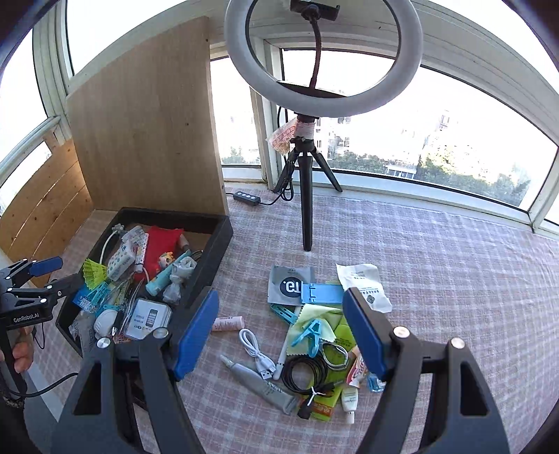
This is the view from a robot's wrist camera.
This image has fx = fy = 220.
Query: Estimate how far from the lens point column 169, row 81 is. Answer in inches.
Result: 10.6 in
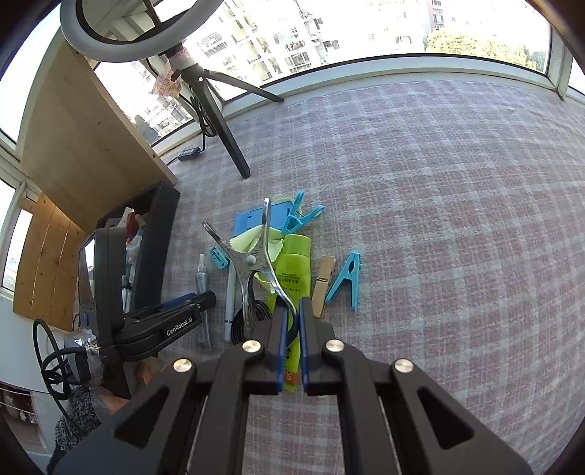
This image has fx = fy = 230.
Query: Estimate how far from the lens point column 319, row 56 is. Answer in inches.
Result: 11.9 in
